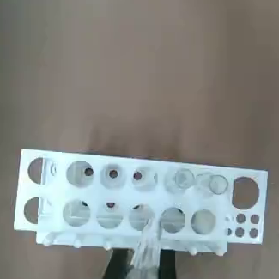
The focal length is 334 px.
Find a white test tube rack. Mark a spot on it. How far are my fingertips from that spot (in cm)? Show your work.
Where the fingertips would meet: pixel (145, 268), depth ~ 15.6 cm
White test tube rack: pixel (127, 193), depth ~ 29.4 cm
Forward = object depth - fingertip depth = 29.4 - 15.6 = 13.8 cm
Right of the fingertips ~ -2.3 cm
Down from the fingertips ~ -2.1 cm
Distance = sqrt(forward**2 + right**2 + down**2) = sqrt(13.8**2 + (-2.3)**2 + (-2.1)**2) = 14.1 cm
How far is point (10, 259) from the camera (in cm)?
36.3
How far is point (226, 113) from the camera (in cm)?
40.2
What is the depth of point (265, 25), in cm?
41.3
